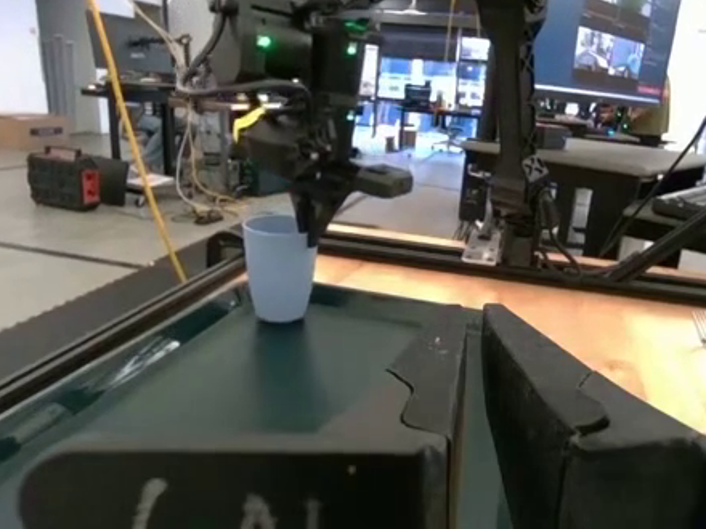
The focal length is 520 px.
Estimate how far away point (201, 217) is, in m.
4.02
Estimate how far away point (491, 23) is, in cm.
62.4
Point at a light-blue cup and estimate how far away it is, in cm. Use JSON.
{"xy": [279, 266], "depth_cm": 52.1}
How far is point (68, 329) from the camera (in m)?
2.19
